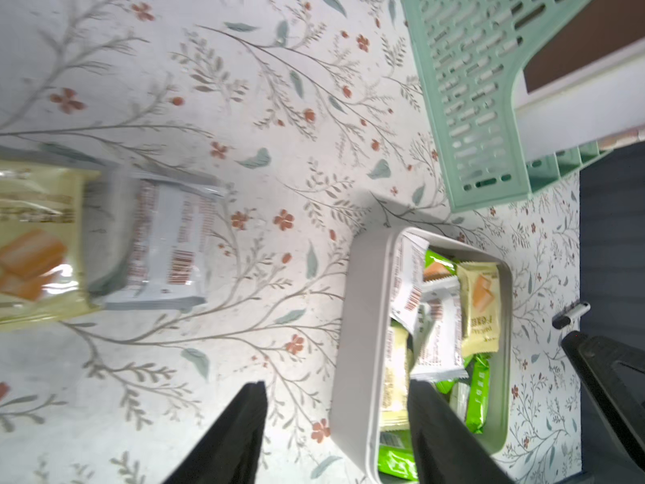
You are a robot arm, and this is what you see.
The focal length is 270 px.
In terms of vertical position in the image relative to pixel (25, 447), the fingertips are further up.
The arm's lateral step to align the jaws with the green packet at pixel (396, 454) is 0.05 m to the right.
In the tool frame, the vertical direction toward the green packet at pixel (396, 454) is down.
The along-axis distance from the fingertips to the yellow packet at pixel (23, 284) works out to 0.05 m.
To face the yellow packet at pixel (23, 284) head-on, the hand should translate 0.15 m to the left and 0.01 m up.
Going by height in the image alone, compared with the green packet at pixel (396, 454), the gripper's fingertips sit higher.
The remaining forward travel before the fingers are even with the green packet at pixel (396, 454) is 0.06 m.
